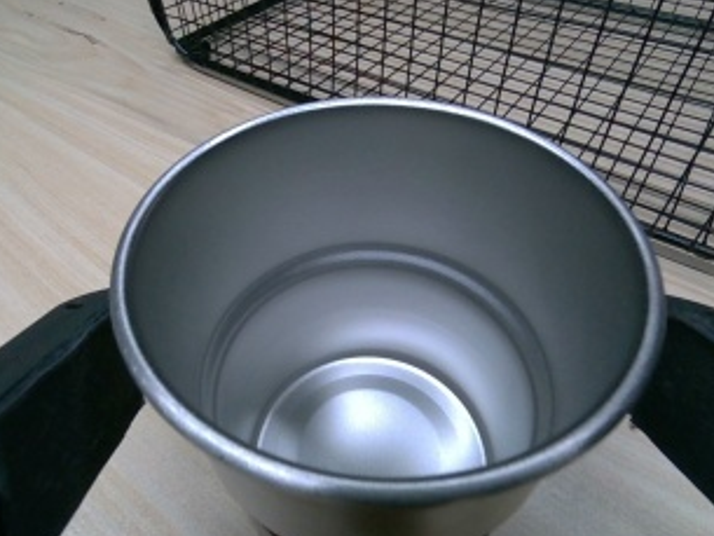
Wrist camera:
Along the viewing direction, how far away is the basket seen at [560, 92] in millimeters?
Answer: around 262 millimetres
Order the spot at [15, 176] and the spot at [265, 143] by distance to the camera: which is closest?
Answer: the spot at [265, 143]
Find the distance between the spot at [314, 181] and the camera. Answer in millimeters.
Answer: around 96 millimetres
